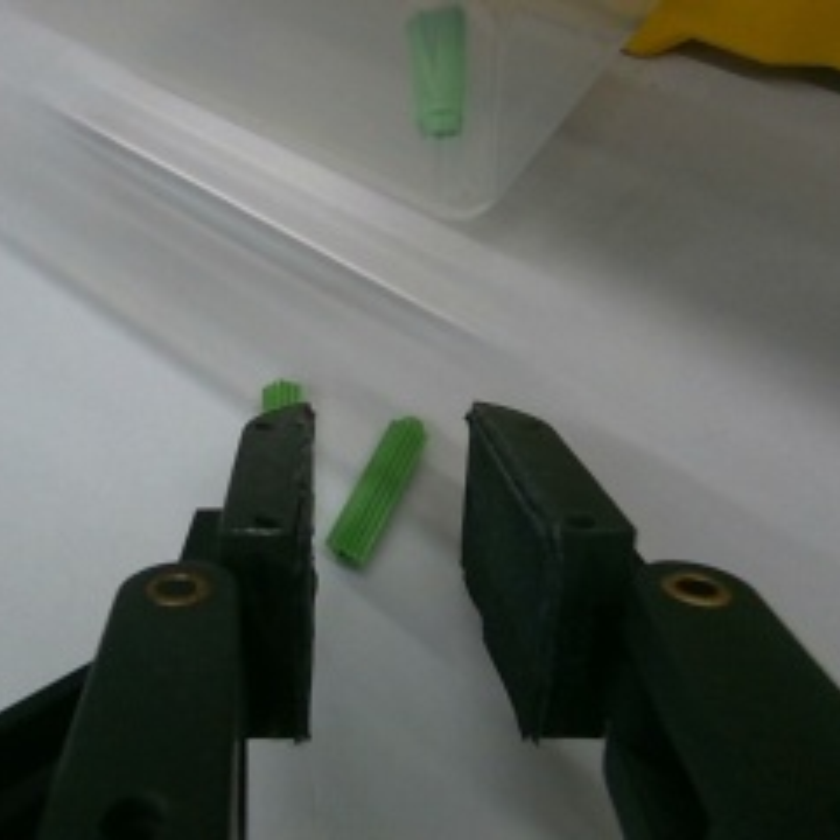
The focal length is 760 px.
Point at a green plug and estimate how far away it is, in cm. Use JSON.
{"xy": [376, 491], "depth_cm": 12.0}
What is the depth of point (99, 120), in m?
0.172
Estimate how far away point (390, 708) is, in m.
0.107
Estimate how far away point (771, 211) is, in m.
0.135
